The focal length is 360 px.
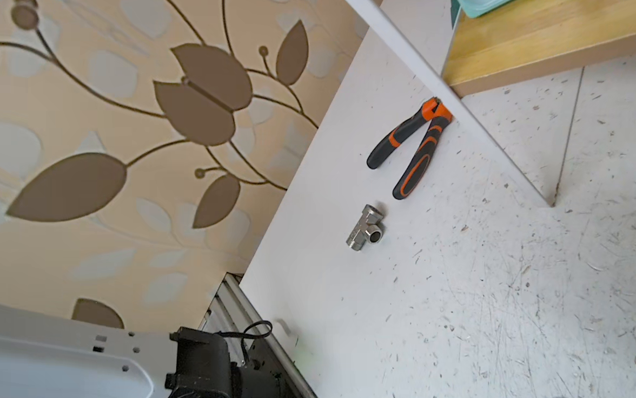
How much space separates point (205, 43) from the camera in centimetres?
64.3

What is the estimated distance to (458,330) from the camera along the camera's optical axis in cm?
30.5

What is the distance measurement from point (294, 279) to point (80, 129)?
1.246ft

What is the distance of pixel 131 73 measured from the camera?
0.609 meters

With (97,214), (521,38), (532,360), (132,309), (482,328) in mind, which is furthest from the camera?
(132,309)

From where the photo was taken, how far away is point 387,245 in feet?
1.372

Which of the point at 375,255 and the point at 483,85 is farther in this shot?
the point at 375,255

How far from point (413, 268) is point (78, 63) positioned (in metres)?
0.546

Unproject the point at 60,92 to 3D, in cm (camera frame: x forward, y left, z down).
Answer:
(57.8, 35.8, -13.8)

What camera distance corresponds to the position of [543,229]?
0.926 ft

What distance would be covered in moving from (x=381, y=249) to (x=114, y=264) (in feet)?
1.554

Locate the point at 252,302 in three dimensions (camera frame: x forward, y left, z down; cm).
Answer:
(61.5, 10.3, 16.2)

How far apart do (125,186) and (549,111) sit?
61.3cm

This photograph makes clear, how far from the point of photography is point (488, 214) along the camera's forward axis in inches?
12.94

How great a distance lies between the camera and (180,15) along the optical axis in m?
0.623

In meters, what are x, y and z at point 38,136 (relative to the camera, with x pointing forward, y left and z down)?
(0.577, 0.389, -0.080)

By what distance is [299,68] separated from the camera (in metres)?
0.714

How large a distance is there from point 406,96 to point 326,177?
0.170 m

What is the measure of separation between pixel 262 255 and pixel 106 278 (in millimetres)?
254

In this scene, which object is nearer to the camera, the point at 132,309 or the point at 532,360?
the point at 532,360

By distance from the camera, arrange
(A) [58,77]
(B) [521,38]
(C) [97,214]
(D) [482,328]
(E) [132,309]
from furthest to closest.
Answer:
1. (E) [132,309]
2. (C) [97,214]
3. (A) [58,77]
4. (D) [482,328]
5. (B) [521,38]

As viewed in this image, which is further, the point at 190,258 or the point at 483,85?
the point at 190,258

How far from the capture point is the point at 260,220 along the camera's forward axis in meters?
0.739
